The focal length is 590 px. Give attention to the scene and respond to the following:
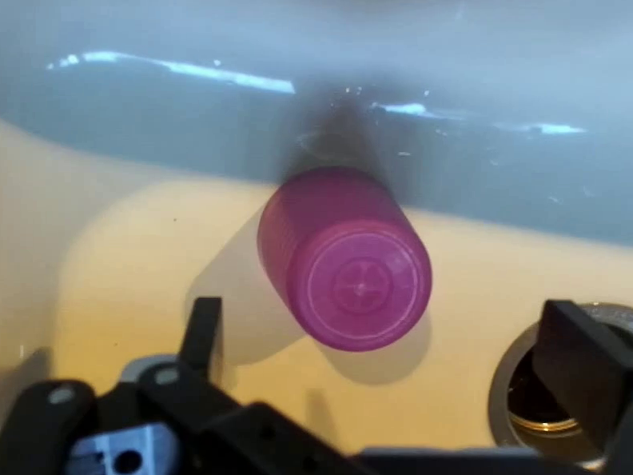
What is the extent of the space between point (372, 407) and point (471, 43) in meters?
0.20

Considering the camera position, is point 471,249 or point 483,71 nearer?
point 483,71

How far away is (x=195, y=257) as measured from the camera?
0.977 ft

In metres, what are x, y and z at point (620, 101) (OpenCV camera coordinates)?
(0.149, -0.066, 0.305)

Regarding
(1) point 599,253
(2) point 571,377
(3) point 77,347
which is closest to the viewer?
(2) point 571,377

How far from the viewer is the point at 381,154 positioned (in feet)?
0.98

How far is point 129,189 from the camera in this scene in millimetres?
284

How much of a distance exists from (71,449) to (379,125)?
0.755 ft

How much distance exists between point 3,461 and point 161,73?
20.9 cm

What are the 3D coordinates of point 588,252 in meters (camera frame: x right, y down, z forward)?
(0.144, 0.008, 0.325)

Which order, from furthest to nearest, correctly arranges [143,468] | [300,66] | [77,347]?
[77,347] > [300,66] > [143,468]

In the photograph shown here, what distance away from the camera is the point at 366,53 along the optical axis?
272mm

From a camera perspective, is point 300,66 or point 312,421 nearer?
point 300,66

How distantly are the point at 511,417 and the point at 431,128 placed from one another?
0.18 m

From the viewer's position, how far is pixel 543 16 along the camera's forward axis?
0.931 ft

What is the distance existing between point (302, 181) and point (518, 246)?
0.404ft

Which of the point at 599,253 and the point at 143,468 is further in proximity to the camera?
the point at 599,253

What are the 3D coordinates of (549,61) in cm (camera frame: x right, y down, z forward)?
(10.9, -8.3, 29.1)

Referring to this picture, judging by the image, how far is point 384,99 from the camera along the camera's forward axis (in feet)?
0.94

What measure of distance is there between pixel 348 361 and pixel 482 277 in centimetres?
8.5

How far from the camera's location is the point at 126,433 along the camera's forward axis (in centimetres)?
10.7

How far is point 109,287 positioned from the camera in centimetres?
29.4

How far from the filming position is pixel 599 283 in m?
0.33
